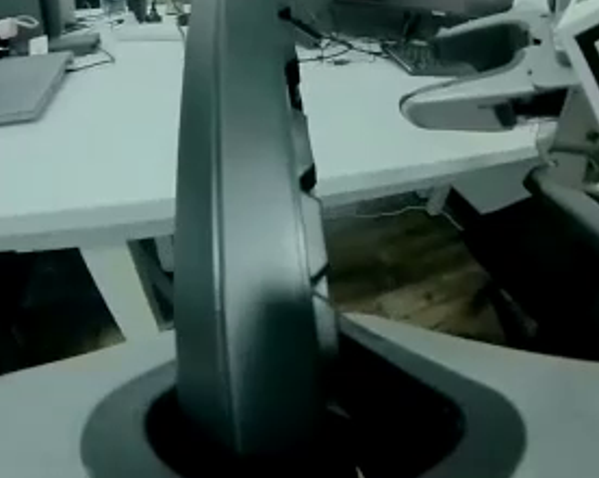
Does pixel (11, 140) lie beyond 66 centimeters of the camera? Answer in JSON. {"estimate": false}
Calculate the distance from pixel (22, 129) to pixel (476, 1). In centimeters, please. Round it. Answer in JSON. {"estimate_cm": 106}
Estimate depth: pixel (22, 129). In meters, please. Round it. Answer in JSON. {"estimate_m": 0.31}
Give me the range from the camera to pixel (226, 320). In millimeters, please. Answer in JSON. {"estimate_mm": 72}
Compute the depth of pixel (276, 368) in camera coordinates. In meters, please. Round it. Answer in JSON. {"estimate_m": 0.07}
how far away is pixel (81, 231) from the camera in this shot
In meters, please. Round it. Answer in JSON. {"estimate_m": 0.27}
